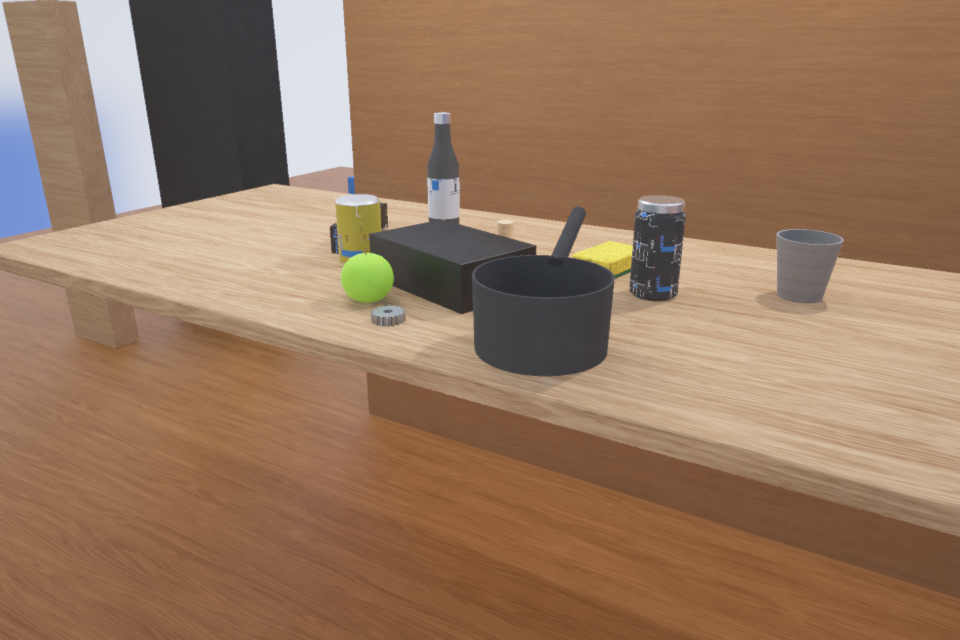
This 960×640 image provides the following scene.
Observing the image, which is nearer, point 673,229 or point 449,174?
point 673,229

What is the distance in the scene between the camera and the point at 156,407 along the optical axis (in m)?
2.542

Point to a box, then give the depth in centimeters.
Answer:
[442, 259], 100.4 centimeters

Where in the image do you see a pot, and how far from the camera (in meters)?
[543,321], 0.792 meters

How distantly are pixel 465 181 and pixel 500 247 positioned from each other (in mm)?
989

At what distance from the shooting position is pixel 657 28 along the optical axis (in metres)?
1.617

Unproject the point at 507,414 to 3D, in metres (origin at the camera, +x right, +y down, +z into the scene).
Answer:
(0.084, 0.287, 2.184)

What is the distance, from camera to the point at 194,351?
299.9cm

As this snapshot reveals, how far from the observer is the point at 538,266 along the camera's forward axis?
941mm

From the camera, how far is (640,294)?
1.053m

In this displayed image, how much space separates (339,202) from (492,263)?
385mm

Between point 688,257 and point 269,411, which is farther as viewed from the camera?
point 269,411

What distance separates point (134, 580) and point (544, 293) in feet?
4.492

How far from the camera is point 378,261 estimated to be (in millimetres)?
1022

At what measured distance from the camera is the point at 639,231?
1.028 m

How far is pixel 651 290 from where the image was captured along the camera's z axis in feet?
3.418

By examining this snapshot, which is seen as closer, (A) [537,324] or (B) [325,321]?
(A) [537,324]

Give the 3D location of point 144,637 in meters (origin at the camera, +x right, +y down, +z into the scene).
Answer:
(-0.729, 0.690, 1.563)

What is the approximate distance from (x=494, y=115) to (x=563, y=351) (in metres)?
1.227
